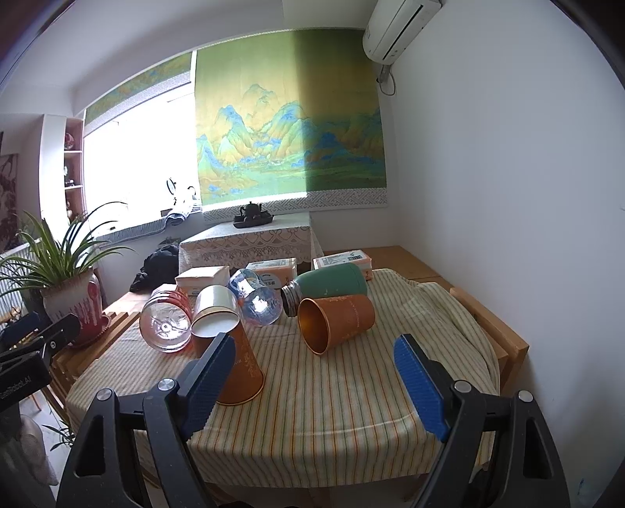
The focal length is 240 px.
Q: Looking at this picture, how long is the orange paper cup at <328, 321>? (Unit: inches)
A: At its longest, the orange paper cup at <328, 321> measures roughly 4.0 inches.
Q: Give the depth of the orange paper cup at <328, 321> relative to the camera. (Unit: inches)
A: Measured from the camera, the orange paper cup at <328, 321> is 10.4 inches away.
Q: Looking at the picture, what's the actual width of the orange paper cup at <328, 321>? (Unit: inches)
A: The true width of the orange paper cup at <328, 321> is 2.3 inches.
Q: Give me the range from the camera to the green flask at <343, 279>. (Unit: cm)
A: The distance between the lens and the green flask at <343, 279> is 35.9 centimetres.
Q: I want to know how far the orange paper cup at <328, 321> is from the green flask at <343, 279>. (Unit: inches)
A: The direct distance between the orange paper cup at <328, 321> and the green flask at <343, 279> works out to 4.2 inches.
